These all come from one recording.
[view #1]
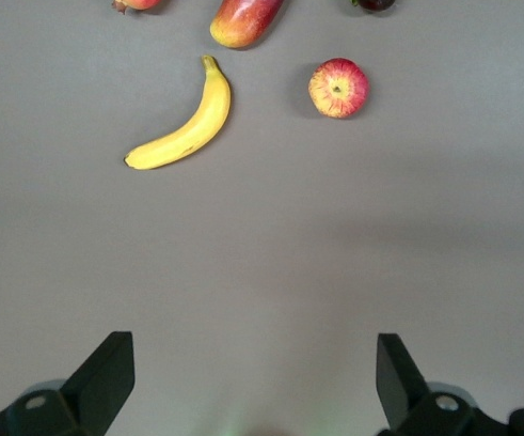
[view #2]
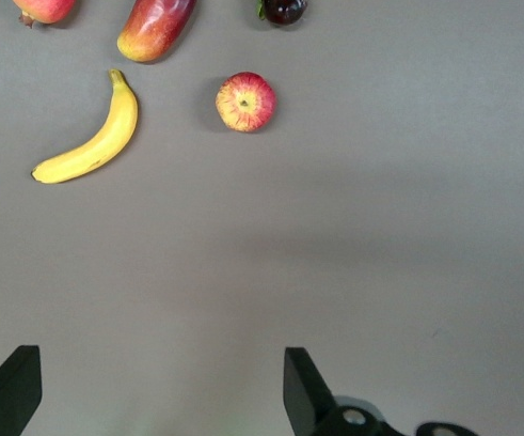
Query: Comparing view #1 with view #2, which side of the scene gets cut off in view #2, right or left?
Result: Left.
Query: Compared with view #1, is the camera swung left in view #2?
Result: No.
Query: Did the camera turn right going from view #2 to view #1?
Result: No.
